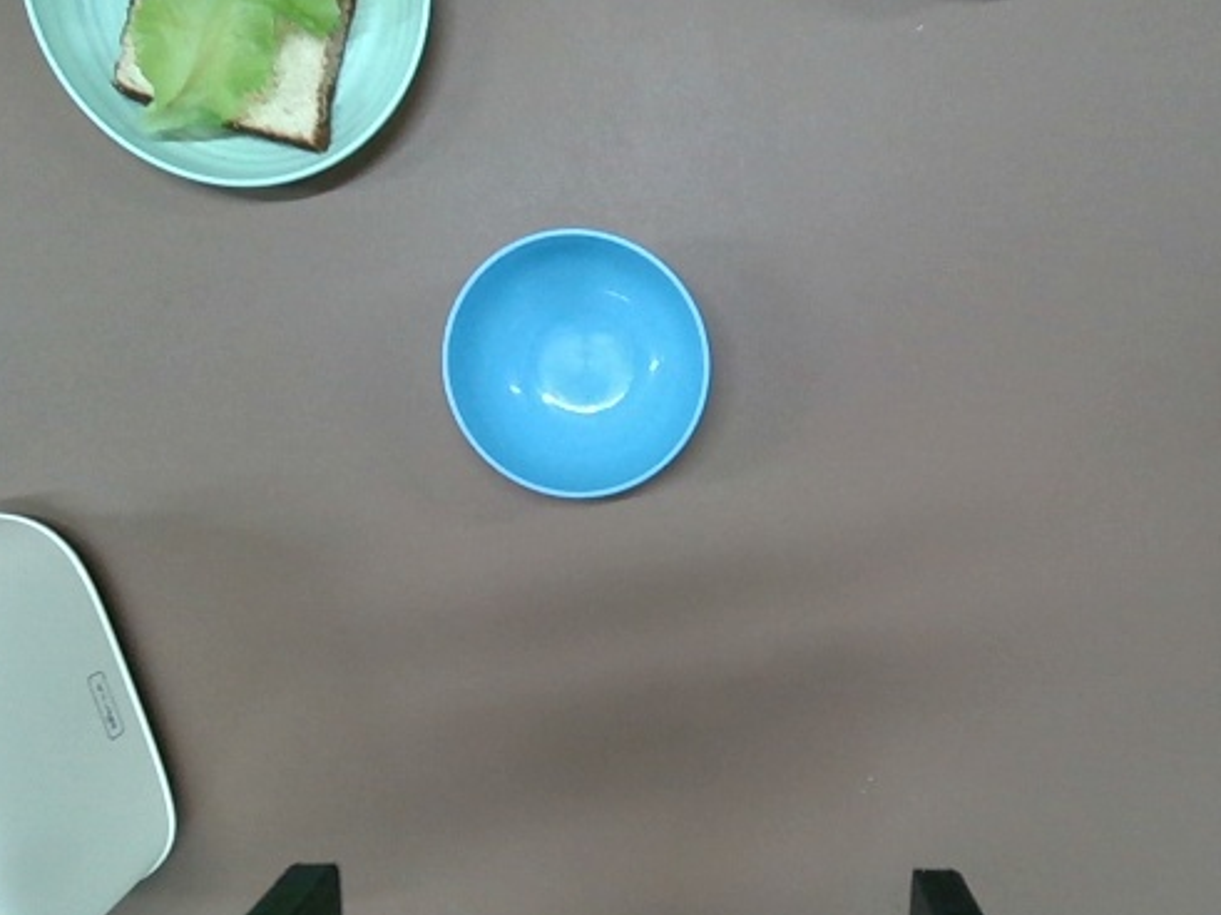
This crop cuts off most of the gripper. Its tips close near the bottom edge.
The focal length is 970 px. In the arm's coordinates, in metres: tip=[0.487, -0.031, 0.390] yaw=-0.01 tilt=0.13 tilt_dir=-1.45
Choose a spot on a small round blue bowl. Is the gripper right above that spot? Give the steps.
Small round blue bowl: pixel (575, 354)
Going straight down, the gripper lands at: (661, 483)
Gap right in the image ≈ -0.045 m
Gap up in the image ≈ 0.075 m
Image right, in the arm's axes = (cos(yaw), sin(yaw)) = (cos(-0.01), sin(-0.01)) = (1.000, -0.010)
Image up, in the arm's axes = (-sin(yaw), cos(yaw)) = (0.010, 1.000)
Move = gap right × image right + gap up × image up = -0.045 × (1.000, -0.010) + 0.075 × (0.010, 1.000) = (-0.044, 0.075) m
Goal = tip + move = (0.487, -0.031) + (-0.044, 0.075) = (0.443, 0.044) m
Length of the move = √((-0.044)² + 0.075²) = 0.087 m
Lined up (within 0.02 m)? 0.087 ≥ 0.02, so no
